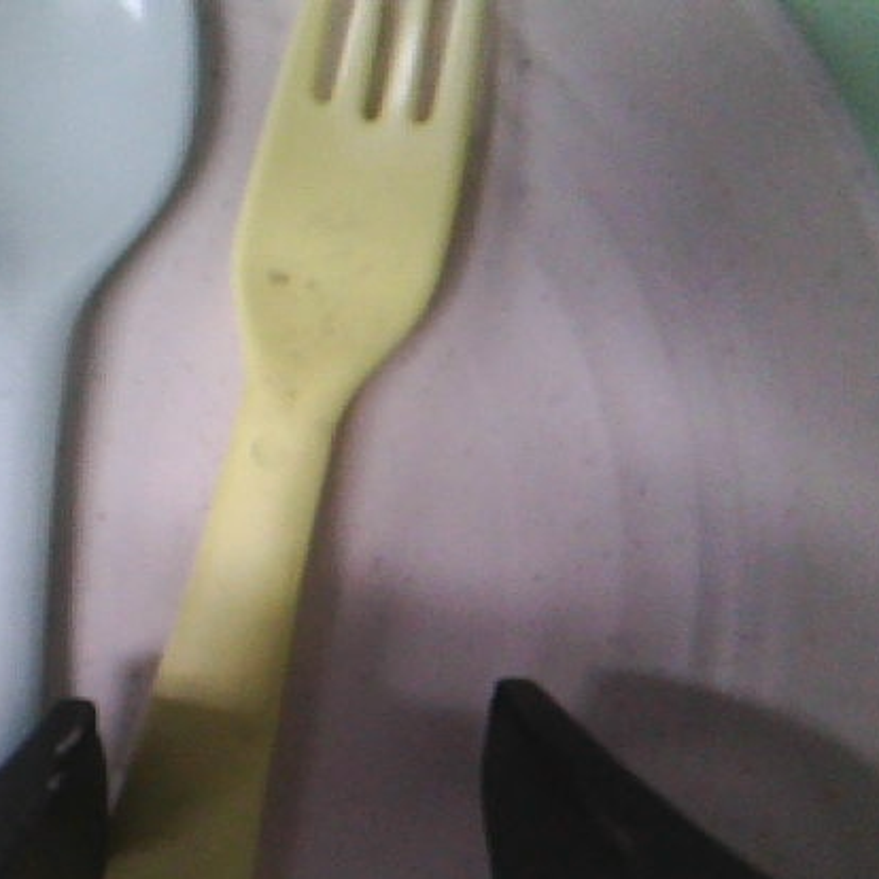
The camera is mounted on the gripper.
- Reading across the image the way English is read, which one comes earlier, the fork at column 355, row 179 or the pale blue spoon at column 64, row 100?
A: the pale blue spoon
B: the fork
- A
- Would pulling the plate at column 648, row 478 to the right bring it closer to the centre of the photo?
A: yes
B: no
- B
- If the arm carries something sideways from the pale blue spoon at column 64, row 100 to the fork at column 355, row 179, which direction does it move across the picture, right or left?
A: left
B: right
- B
